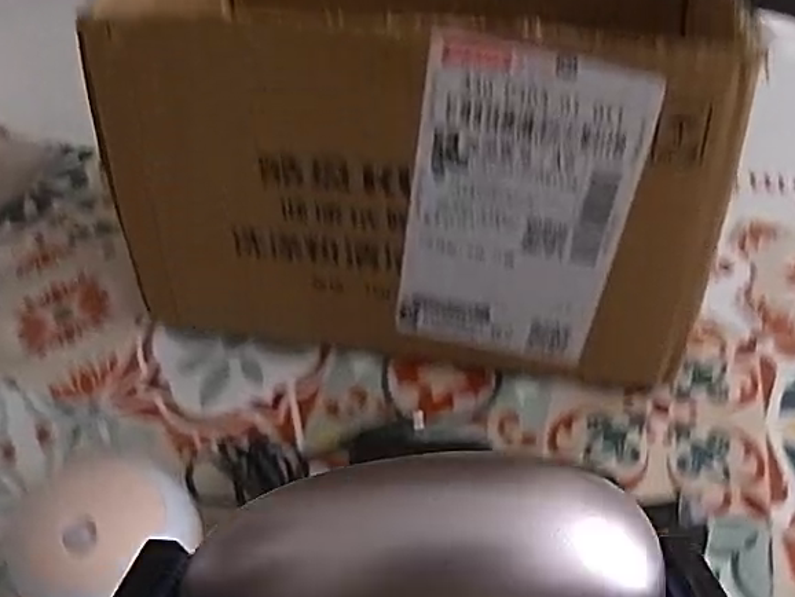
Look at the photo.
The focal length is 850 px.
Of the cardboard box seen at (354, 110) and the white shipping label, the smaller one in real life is the white shipping label.
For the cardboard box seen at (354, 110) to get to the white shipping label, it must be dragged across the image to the right.
